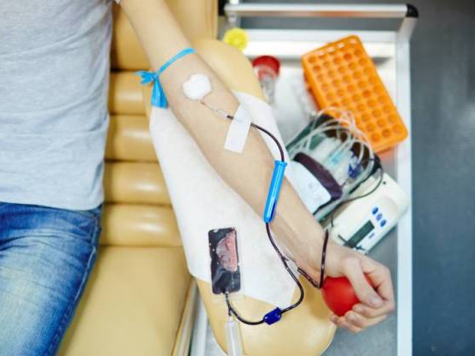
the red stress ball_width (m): 0.07
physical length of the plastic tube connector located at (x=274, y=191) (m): 0.13
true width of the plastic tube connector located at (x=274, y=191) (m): 0.02
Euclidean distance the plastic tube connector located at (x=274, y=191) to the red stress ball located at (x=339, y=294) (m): 0.24
